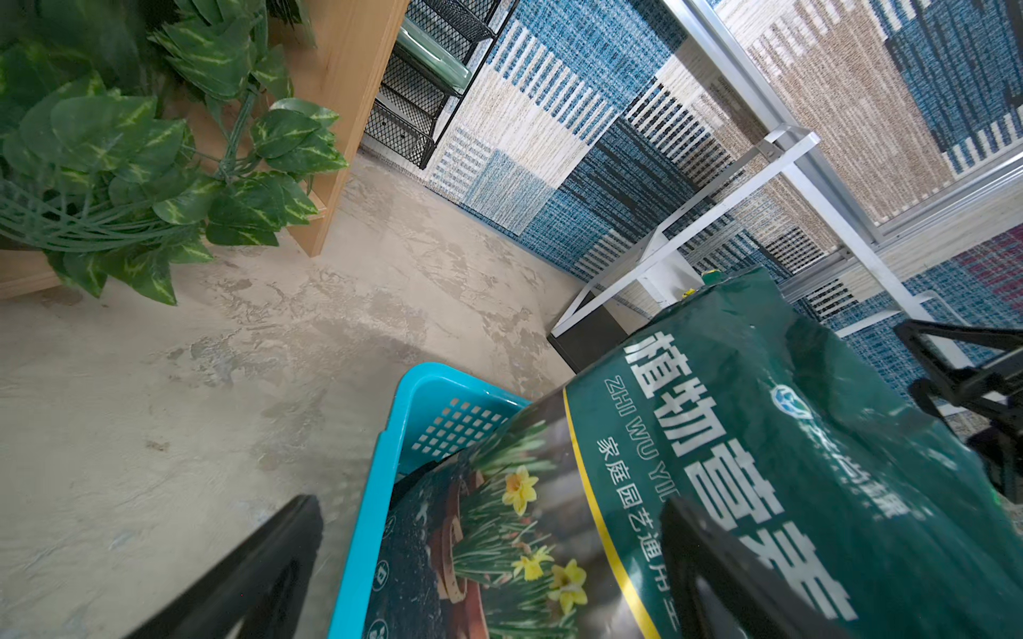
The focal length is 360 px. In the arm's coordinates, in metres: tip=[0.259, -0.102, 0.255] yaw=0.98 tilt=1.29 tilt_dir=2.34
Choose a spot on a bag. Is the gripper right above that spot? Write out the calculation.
Bag: at (733, 411)
Spot straight below the gripper: (337, 585)
Gap right in the image ≈ 0.138 m
Gap up in the image ≈ 0.062 m
Image right, in the arm's axes = (cos(yaw), sin(yaw)) = (cos(0.98), sin(0.98)) = (0.557, 0.830)
Image up, in the arm's axes = (-sin(yaw), cos(yaw)) = (-0.830, 0.557)
Move = gap right × image right + gap up × image up = 0.138 × (0.557, 0.830) + 0.062 × (-0.830, 0.557) = (0.025, 0.149) m
New position = tip + move = (0.259, -0.102) + (0.025, 0.149) = (0.284, 0.047) m
Distance to move = √(0.025² + 0.149²) = 0.151 m
Lined up (within 0.02 m)? 0.151 ≥ 0.02, so no
